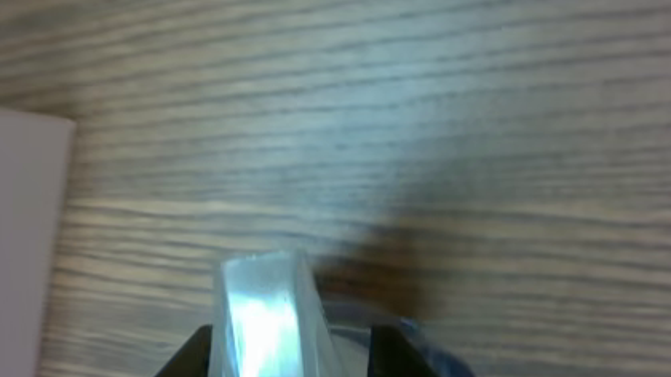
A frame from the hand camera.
How far off is point 475,289 from point 526,334 (centimetres)? Return JSON. -> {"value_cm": 3.0}
Tell me how far into the scene point 218,88 sits, measured from the camera. [centimetres] Return JSON. -> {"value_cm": 25.5}
camera to point 42,328 distance pls
[centimetres] Return JSON. -> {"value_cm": 27.1}
How far is point 459,242 from where the picture was taken (centimetres)? Return JSON. -> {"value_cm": 24.6}
Distance of point 250,69 from the lens (centimetres)? Return JSON. -> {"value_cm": 25.3}
What's the distance to point 157,59 from the camera position (centimetres)? Return JSON. -> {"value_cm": 25.7}
